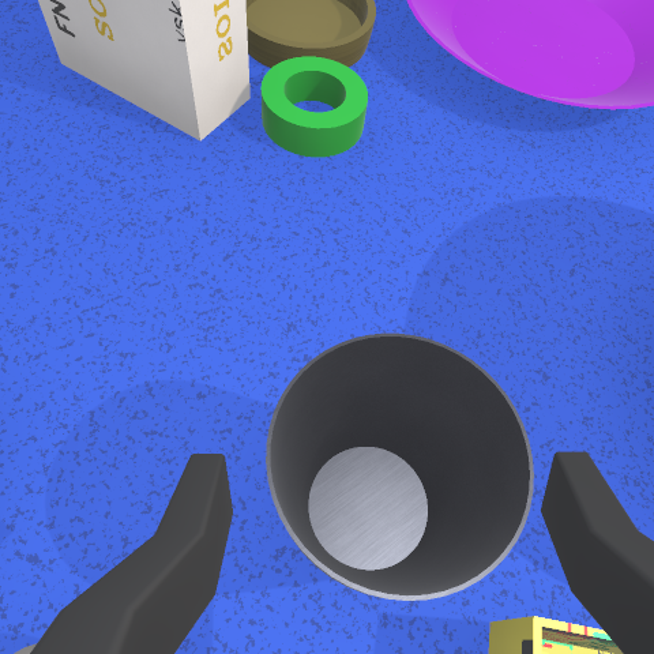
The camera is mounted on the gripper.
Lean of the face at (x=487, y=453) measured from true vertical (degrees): 10°
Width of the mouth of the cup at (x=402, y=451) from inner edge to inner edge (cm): 7.0 cm
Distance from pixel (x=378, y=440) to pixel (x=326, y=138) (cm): 15.6 cm
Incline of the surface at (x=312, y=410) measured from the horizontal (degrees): 79°
